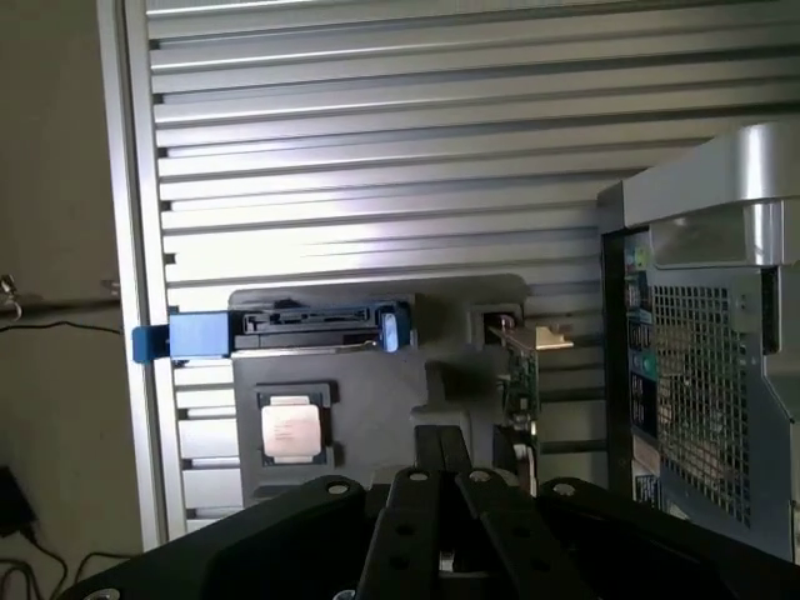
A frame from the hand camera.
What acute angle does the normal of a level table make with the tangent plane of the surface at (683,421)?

1 deg.

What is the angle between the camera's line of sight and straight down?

3 deg.

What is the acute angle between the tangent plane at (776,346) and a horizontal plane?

3 deg.

